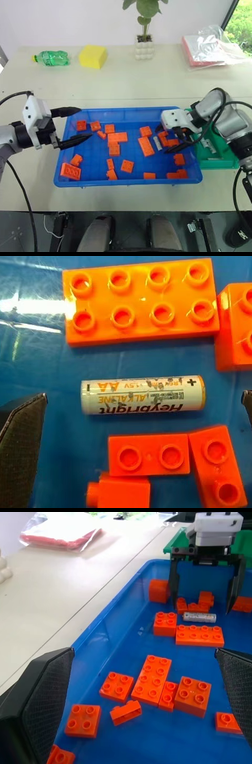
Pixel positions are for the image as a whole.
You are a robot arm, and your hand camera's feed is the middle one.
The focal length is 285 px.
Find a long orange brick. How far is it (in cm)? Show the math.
Position in the image: (139, 301)
Endpoints: (65, 308), (216, 295)
Span in pixels = sqrt((216 - 65)^2 + (308 - 295)^2) = 152 px
Real span: about 6.1 cm
Depth = focal length * real span / span in pixels = 285 * 6.1 / 152 = 11.4 cm
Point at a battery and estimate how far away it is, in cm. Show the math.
Position in the image: (142, 395)
Endpoints: (80, 398), (205, 392)
Span in pixels = sqrt((205 - 80)^2 + (398 - 392)^2) = 125 px
Real span: about 4.6 cm
Depth = focal length * real span / span in pixels = 285 * 4.6 / 125 = 10.5 cm
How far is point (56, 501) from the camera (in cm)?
11.4
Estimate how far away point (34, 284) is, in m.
0.129
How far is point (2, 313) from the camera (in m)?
0.127
